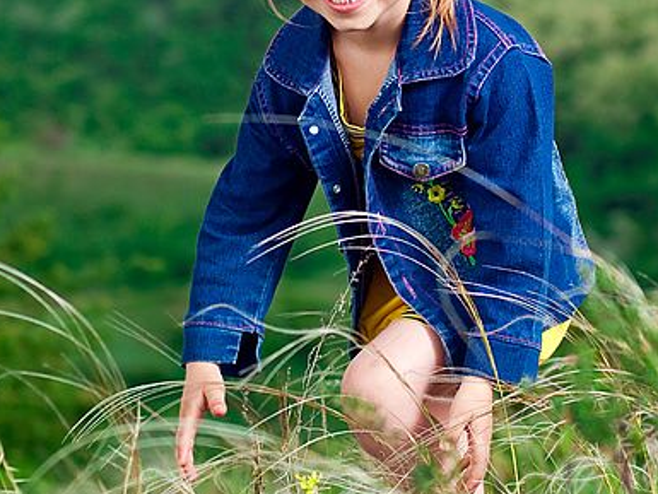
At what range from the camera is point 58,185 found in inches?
1639

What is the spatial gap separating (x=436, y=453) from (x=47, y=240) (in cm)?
1736

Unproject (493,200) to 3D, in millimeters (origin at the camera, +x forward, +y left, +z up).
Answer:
(2600, -266, 75)

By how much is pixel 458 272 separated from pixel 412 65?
349 mm

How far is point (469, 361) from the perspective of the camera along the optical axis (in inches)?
101

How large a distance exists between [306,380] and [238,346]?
0.14 m

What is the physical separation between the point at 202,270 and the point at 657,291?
806mm

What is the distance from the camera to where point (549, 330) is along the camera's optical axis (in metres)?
2.69

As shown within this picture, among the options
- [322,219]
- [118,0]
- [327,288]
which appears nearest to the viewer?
[322,219]

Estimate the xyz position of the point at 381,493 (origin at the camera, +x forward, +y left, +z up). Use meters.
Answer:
(2.19, -0.07, -0.33)

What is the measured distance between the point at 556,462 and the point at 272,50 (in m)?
0.85

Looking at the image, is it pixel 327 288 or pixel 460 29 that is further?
pixel 327 288

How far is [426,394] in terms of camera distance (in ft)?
8.64

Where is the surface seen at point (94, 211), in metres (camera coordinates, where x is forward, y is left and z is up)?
(39.51, 5.70, 0.88)

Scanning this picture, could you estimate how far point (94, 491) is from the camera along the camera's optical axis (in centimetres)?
267

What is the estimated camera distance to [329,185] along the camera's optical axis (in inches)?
108

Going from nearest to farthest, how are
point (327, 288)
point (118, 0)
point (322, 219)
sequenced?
point (322, 219)
point (327, 288)
point (118, 0)

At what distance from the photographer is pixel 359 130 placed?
8.81 ft

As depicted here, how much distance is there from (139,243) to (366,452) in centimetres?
3390

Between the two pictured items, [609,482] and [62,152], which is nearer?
[609,482]

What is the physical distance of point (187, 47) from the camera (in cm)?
5170

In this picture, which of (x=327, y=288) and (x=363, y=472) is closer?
(x=363, y=472)

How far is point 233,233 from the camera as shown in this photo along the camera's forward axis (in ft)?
9.13
